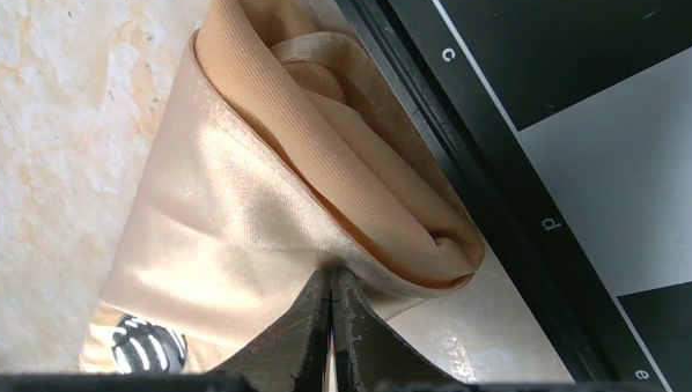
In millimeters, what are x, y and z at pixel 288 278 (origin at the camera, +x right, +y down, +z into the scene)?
(-16, 23, 143)

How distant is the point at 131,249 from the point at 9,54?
0.331 feet

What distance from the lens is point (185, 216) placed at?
0.149 metres

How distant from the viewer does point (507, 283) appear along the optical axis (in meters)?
0.126

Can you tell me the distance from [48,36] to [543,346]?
0.644 ft

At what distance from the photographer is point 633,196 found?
3.18 inches

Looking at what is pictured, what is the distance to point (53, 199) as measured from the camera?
24.3cm

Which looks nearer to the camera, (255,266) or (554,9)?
(554,9)

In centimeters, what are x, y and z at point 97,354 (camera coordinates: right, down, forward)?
(-12.4, 7.9, 24.7)

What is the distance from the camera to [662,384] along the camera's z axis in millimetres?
93

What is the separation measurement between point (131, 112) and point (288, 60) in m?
0.086

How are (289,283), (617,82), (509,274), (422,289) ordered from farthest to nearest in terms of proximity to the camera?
(289,283), (422,289), (509,274), (617,82)

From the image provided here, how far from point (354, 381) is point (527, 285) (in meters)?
0.044

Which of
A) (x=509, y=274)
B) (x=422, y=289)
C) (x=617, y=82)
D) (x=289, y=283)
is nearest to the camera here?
(x=617, y=82)

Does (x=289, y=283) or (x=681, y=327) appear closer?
(x=681, y=327)

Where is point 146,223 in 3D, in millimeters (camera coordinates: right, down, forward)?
(-66, 9, 164)

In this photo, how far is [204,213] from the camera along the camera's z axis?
0.469 ft

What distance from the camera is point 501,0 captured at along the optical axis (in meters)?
0.079

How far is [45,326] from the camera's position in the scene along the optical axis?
1.112 ft

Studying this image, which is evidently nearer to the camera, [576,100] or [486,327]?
[576,100]

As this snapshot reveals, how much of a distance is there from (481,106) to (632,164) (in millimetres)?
26

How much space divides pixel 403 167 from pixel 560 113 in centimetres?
4.3

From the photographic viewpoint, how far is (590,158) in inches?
3.22
